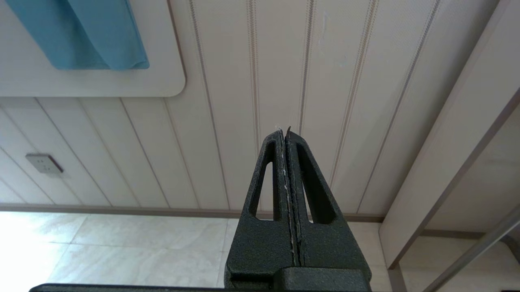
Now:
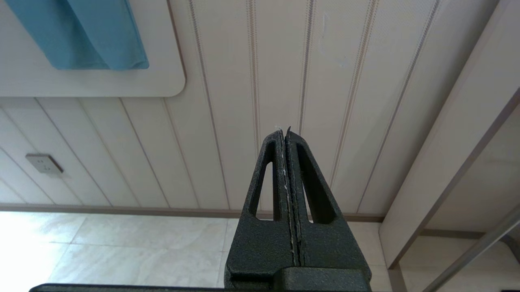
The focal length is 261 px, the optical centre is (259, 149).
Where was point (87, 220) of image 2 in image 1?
[87, 220]
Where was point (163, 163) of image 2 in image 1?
[163, 163]
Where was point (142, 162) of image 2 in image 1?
[142, 162]
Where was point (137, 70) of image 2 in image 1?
[138, 70]
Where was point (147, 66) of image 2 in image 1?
[147, 66]
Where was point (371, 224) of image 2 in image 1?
[371, 225]
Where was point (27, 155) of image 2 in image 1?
[26, 155]
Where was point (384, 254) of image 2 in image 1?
[384, 254]
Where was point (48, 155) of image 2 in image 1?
[48, 155]
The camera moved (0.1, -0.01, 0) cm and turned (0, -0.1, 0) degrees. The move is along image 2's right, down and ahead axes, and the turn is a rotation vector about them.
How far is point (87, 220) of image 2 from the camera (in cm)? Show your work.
Same point in image 1: (87, 220)
Lens distortion: small
Corrected for the turn = (87, 220) rotated by (0, 0.1, 0) degrees = (88, 220)
Shift in x = 88 − 87 = 1 px, too small to triangulate
Depth ≈ 103.0 cm
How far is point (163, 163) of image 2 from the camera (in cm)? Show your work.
Same point in image 1: (163, 163)
Lens distortion: small
Corrected for the turn = (163, 163) rotated by (0, 0.1, 0) degrees = (164, 163)
Shift in x = 164 − 163 = 1 px, too small to triangulate
Depth ≈ 83.1 cm
